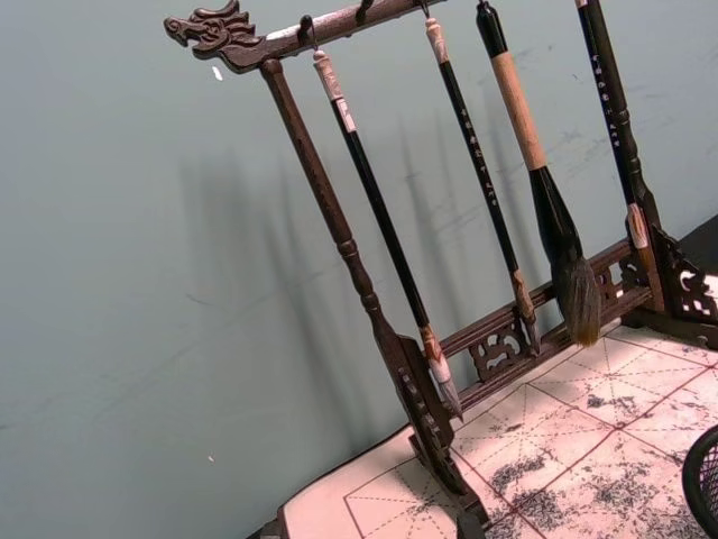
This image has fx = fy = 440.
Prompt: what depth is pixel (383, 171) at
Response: 55.5 centimeters

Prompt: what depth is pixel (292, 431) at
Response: 56.7 centimeters

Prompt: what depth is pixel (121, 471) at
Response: 50.9 centimeters

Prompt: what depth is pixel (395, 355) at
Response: 40.0 centimeters

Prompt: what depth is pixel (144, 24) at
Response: 46.6 centimeters

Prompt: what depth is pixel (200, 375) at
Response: 52.3 centimeters

